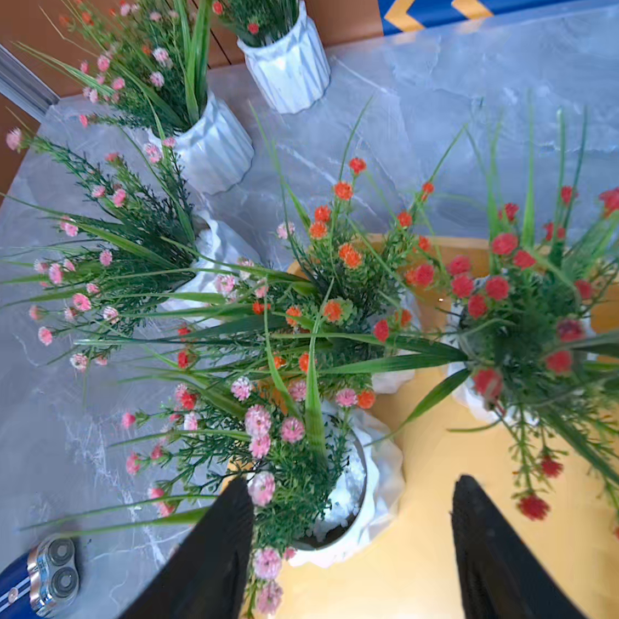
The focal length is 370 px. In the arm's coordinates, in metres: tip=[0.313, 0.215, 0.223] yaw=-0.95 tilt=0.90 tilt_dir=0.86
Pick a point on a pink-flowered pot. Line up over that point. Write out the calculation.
Pink-flowered pot: at (386, 473)
Where the gripper would land: (431, 471)
Offset right in the picture: about -0.022 m
Offset up in the picture: about 0.000 m
Picture right, in the arm's axes = (cos(yaw), sin(yaw)) = (cos(-0.95), sin(-0.95)) = (0.582, -0.813)
Picture up, in the arm's axes = (-sin(yaw), cos(yaw)) = (0.813, 0.582)
Move = offset right * picture right + offset up * picture up = -0.022 * (0.582, -0.813) + 0.000 * (0.813, 0.582) = (-0.013, 0.018) m
Goal = tip + move = (0.313, 0.215) + (-0.013, 0.018) = (0.300, 0.233) m
Length of the move = sqrt((-0.013)^2 + 0.018^2) = 0.022 m
Lined up before the move (within 0.02 m)? 0.022 >= 0.02, so no
